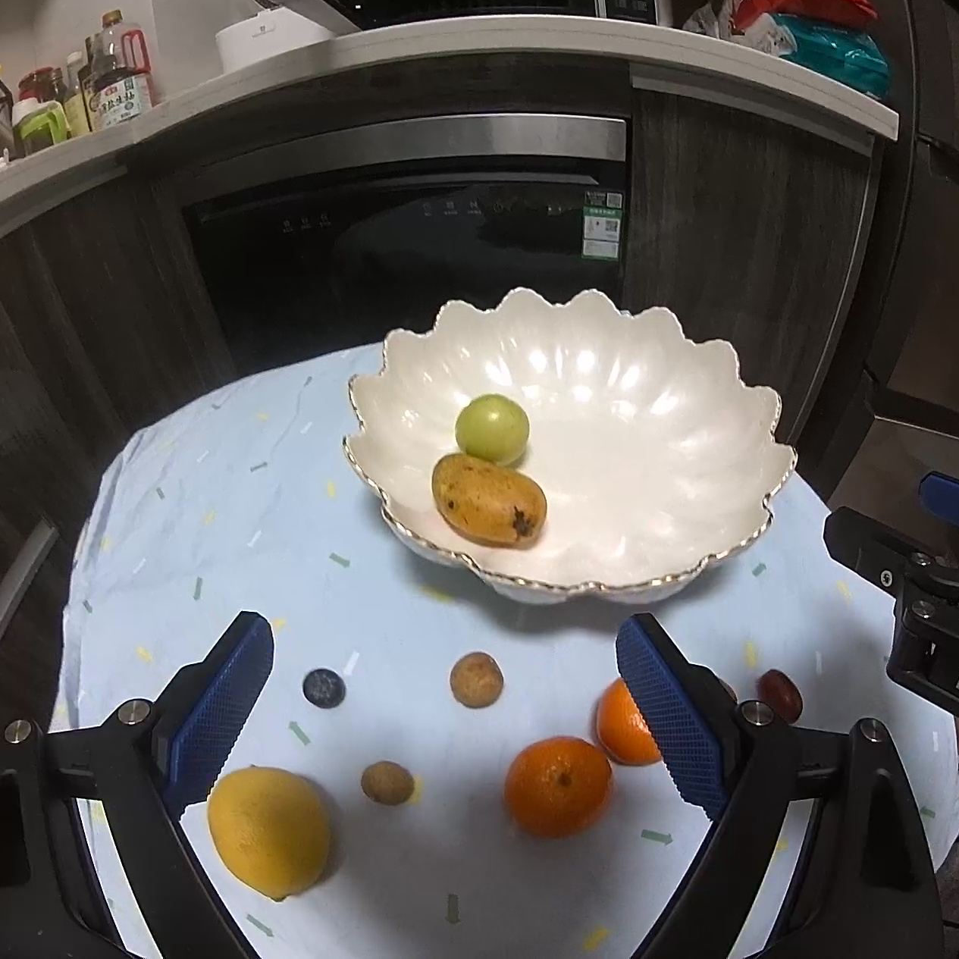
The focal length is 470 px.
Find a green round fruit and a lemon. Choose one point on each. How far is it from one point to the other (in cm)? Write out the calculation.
Green round fruit: at (491, 430), depth: about 28.6 cm
Lemon: at (267, 830), depth: about 13.6 cm
Difference across the image: about 19.5 cm
Depth difference = 28.6 - 13.6 = 15.0 cm
Straight-line distance = sqrt(difference across the image^2 + depth difference^2) = sqrt(19.5^2 + 15.0^2) = 24.6 cm
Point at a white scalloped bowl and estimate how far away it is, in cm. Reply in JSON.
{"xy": [645, 397], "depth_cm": 34.0}
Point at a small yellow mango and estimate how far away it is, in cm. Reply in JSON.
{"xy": [487, 499], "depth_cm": 25.0}
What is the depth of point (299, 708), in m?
0.218
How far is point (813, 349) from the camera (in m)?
0.464
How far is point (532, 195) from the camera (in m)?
0.435
